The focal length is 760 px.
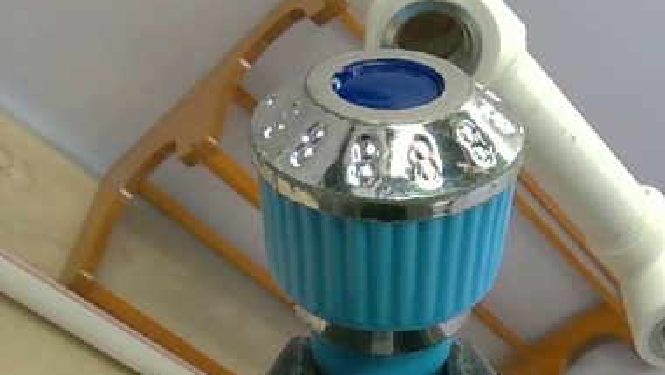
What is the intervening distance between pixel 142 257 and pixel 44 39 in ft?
0.660

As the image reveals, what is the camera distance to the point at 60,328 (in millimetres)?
562

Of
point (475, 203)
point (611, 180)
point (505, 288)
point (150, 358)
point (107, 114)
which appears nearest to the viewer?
point (475, 203)

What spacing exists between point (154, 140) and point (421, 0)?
1.630 ft

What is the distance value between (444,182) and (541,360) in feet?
2.618

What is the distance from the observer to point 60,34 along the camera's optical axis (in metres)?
0.676

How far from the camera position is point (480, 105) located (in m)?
0.104

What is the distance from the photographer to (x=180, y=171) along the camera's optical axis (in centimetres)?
72.9

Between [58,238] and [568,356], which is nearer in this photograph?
[58,238]

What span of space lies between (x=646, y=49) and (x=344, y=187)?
2.185 ft

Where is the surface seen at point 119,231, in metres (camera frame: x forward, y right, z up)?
(0.685, -0.187, -0.040)

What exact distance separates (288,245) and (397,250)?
0.053ft

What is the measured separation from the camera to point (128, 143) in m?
0.726

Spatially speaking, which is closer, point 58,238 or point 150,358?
point 150,358

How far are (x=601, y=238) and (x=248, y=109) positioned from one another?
449 mm

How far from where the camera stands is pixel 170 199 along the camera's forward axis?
73.8 centimetres

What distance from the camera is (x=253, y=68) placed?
26.33 inches

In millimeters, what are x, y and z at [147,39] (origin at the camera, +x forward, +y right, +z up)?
(675, -155, 124)

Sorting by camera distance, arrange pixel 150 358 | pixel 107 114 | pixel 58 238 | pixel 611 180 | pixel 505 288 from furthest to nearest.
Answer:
pixel 505 288 > pixel 107 114 > pixel 58 238 > pixel 150 358 > pixel 611 180

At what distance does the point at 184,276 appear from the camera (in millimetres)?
713

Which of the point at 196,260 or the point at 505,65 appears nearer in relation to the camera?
the point at 505,65

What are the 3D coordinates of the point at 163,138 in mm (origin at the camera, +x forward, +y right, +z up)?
(644, -138, 38)

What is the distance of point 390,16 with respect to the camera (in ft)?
0.696
